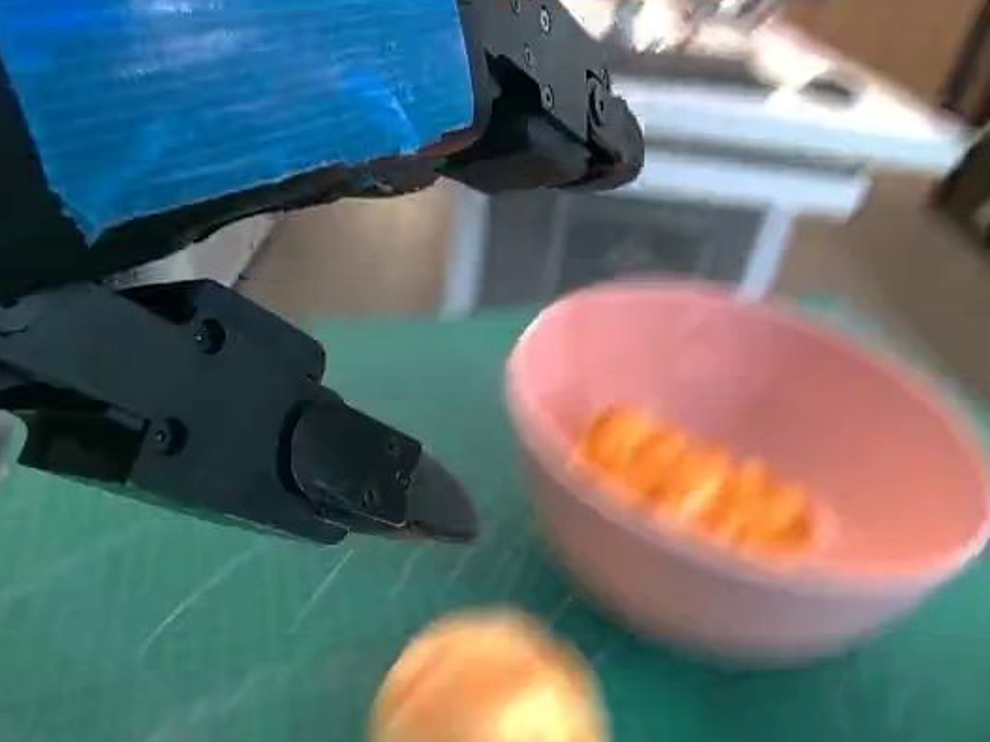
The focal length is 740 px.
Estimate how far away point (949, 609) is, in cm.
34.8
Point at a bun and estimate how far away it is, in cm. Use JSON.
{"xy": [491, 709], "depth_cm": 21.6}
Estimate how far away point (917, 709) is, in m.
0.300
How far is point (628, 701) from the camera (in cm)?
28.5
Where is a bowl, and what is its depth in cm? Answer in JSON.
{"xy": [833, 425], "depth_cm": 35.2}
